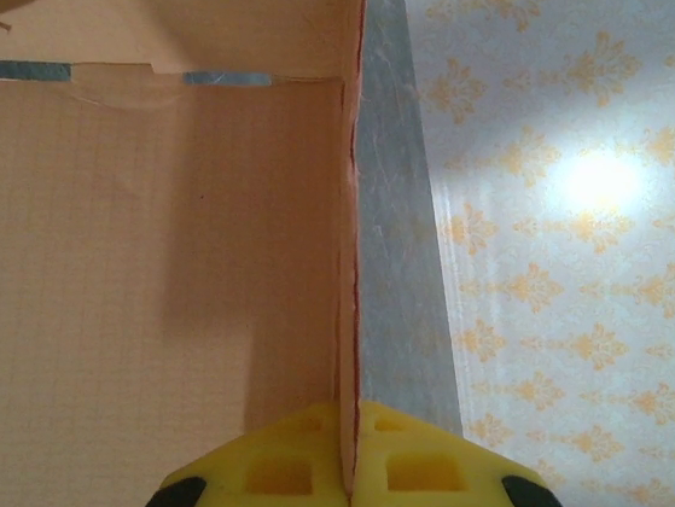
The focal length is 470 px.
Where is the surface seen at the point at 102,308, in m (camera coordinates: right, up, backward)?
(-0.056, -0.013, -0.113)

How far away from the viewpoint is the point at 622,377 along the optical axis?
0.503 meters

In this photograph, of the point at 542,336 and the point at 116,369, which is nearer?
the point at 116,369

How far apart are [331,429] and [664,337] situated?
20.12 inches

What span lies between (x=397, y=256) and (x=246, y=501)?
34.4 cm

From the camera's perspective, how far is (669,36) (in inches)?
14.08

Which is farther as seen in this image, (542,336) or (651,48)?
(542,336)

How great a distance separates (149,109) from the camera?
0.116 meters

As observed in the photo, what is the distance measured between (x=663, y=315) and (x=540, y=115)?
23.5cm

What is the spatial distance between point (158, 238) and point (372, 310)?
0.249 metres

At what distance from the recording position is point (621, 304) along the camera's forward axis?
0.468 m

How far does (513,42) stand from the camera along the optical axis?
1.320ft

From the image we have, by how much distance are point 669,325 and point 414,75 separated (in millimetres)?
352

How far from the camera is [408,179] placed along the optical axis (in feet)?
1.398

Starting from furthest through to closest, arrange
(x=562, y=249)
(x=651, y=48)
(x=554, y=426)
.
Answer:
1. (x=554, y=426)
2. (x=562, y=249)
3. (x=651, y=48)

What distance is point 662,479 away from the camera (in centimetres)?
54.0

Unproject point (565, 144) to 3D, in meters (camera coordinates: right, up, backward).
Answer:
(0.209, 0.100, -0.422)

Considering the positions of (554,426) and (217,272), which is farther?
(554,426)

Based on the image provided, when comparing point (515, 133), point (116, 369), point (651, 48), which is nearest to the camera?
point (116, 369)

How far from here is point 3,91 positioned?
115mm

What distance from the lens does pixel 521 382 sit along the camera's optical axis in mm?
558

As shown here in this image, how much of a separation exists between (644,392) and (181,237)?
1.828 ft

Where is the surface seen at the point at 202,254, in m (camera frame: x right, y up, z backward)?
(-0.032, 0.000, -0.114)
